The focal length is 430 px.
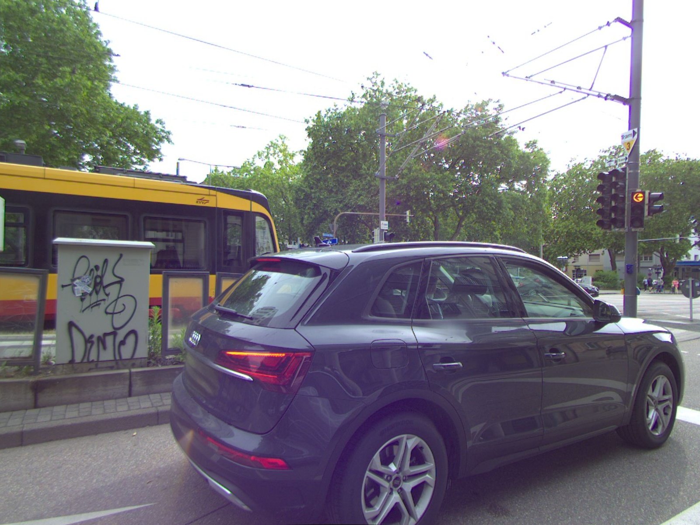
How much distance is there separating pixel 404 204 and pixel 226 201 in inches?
1246

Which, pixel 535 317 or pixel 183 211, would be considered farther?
pixel 183 211

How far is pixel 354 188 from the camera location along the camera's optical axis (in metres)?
44.1

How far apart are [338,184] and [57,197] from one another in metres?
39.0

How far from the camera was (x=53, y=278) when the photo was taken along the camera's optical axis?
3.94m

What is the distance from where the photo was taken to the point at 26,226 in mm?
8358

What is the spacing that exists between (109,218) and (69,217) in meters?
0.89

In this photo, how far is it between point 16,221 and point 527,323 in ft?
31.6

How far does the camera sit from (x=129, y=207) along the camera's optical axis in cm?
947

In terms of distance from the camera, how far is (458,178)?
3699 cm

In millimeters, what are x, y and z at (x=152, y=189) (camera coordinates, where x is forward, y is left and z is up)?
(9749, 4520, 1608)

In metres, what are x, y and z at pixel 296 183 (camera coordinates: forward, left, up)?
(44.56, 5.53, 7.82)

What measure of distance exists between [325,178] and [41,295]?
43200 millimetres

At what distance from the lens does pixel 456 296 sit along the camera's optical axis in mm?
3338

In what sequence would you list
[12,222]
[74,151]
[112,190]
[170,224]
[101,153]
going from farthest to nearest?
1. [101,153]
2. [74,151]
3. [170,224]
4. [112,190]
5. [12,222]

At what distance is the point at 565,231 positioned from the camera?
7542 centimetres

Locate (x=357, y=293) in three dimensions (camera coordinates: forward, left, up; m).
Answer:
(2.34, -0.04, -0.16)

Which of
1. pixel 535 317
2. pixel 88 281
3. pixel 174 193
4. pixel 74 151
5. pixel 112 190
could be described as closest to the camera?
pixel 535 317

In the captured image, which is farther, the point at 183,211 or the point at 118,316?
the point at 183,211

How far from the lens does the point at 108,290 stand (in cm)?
418

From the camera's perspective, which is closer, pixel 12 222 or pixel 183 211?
pixel 12 222

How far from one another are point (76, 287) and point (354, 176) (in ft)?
142

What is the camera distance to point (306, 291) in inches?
91.2
